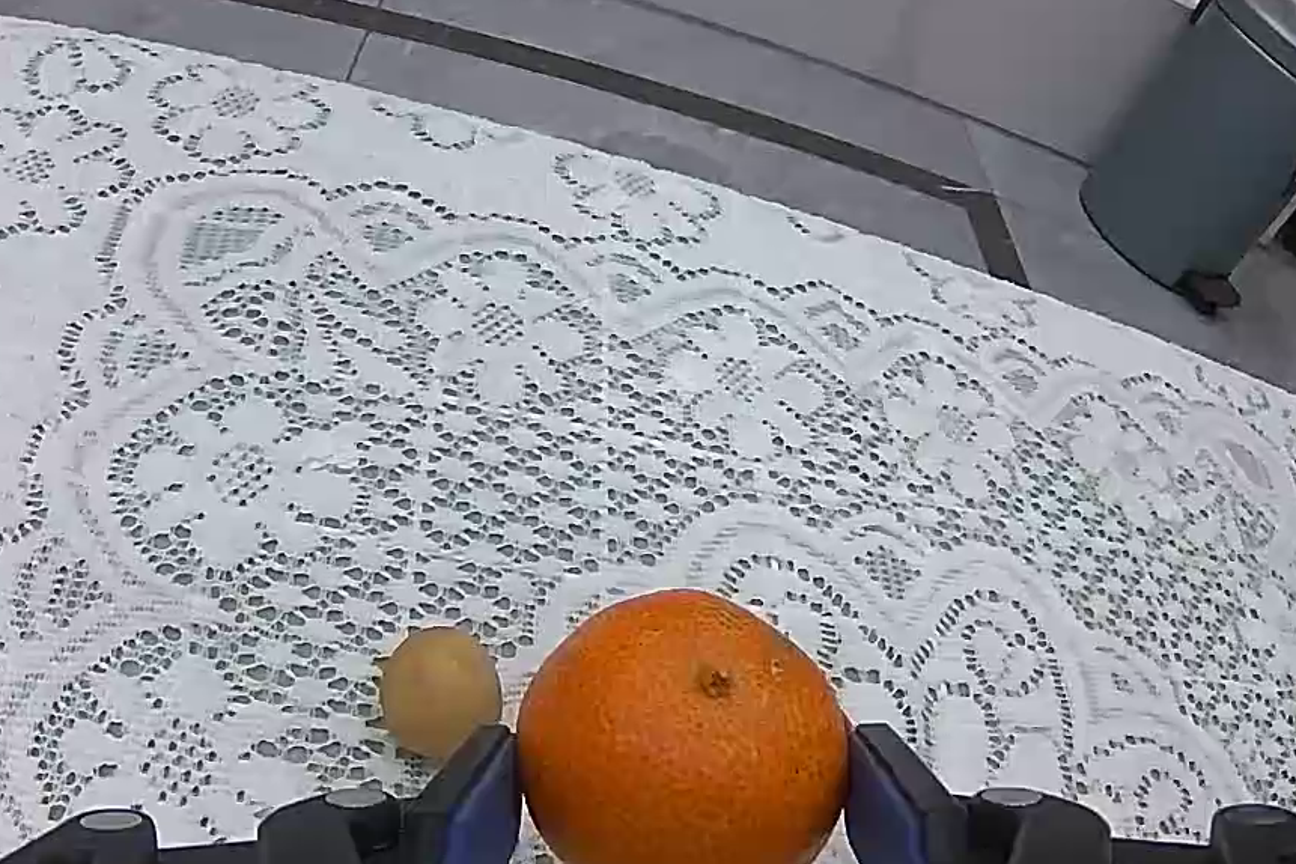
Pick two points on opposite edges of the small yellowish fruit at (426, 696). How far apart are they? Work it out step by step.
Real size ≈ 2.7 cm
Edges: (384, 727), (489, 651)
Size in pixels = √((489 − 384)² + (727 − 651)²) = 130 px
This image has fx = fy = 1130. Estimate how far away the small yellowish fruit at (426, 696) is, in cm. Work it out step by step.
Distance = focal length × real size ÷ size in pixels = 1130 × 2.7 ÷ 130 = 23.5 cm
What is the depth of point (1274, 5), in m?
1.22
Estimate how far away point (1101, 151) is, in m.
1.56
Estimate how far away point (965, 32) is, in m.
1.42
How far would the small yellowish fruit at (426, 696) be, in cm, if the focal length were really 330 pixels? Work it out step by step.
Distance = focal length × real size ÷ size in pixels = 330 × 2.7 ÷ 130 = 6.9 cm
